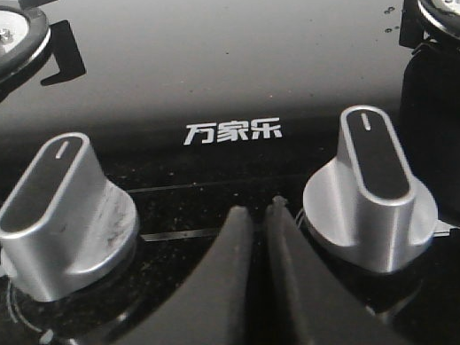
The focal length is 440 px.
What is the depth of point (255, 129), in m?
0.211
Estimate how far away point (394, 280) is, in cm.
14.0
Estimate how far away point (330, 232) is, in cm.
13.1
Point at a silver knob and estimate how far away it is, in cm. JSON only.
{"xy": [66, 225], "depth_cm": 12.4}
